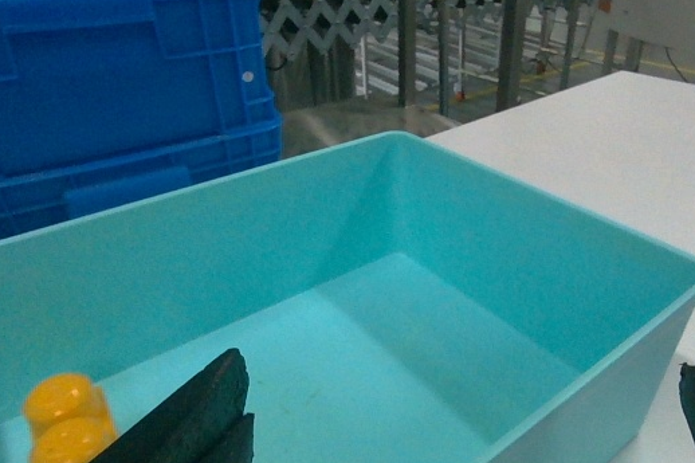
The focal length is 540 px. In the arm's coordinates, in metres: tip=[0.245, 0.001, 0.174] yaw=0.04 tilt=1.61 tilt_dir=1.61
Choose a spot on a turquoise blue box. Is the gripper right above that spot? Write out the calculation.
Turquoise blue box: at (456, 337)
Where the gripper would land: below the picture
Error right in the picture ≈ 0.011 m
Error up in the picture ≈ 0.193 m
Picture right, in the arm's axes = (cos(yaw), sin(yaw)) = (cos(0.04), sin(0.04)) = (0.999, 0.040)
Picture up, in the arm's axes = (-sin(yaw), cos(yaw)) = (-0.040, 0.999)
Move = error right * picture right + error up * picture up = 0.011 * (0.999, 0.040) + 0.193 * (-0.040, 0.999) = (0.003, 0.193) m
New position = tip + move = (0.245, 0.001) + (0.003, 0.193) = (0.248, 0.194) m
Distance to move = sqrt(0.003^2 + 0.193^2) = 0.193 m
Lined up (within 0.02 m)? 0.193 >= 0.02, so no
